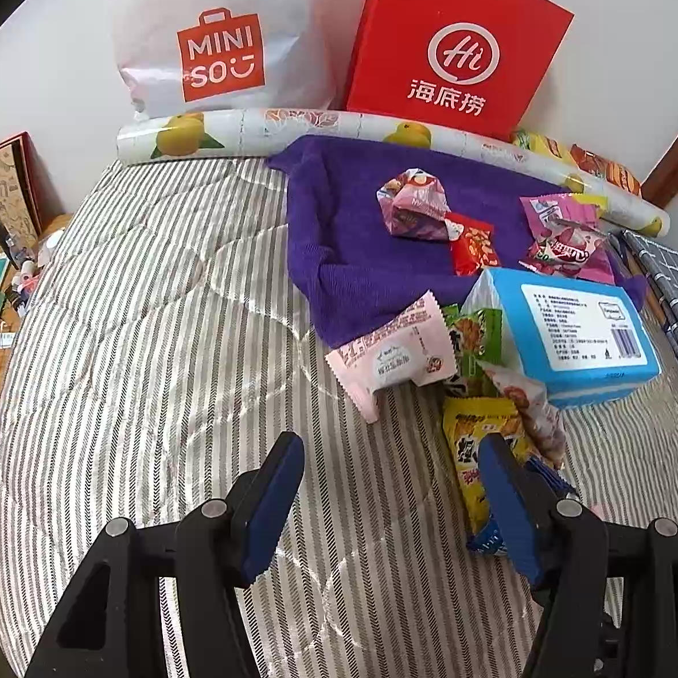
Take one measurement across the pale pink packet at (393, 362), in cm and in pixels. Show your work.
Physical size ≈ 7.2 cm
Opposite edges: (346, 392), (447, 328)
Size in the image = sqrt((447 - 346)^2 + (392 - 328)^2) = 120 px
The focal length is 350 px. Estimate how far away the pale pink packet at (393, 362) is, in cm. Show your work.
Depth = focal length * physical size / size in the image = 350 * 7.2 / 120 = 21.0 cm
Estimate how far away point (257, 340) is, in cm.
21.8
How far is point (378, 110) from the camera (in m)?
0.35
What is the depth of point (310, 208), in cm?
23.8
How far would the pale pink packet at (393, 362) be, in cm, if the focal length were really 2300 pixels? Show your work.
Depth = focal length * physical size / size in the image = 2300 * 7.2 / 120 = 138.0 cm
